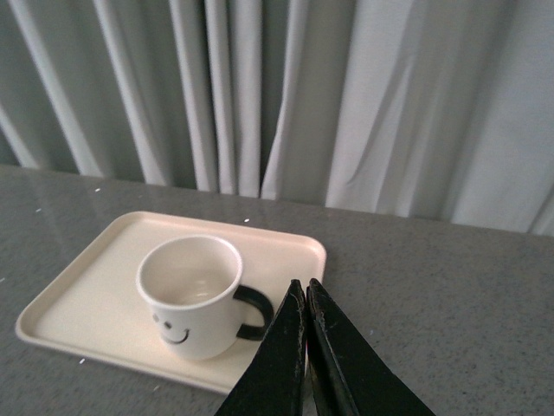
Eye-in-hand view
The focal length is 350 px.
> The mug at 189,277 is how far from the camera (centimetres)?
36.1 centimetres, roughly.
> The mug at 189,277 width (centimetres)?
Roughly 8.5 centimetres.
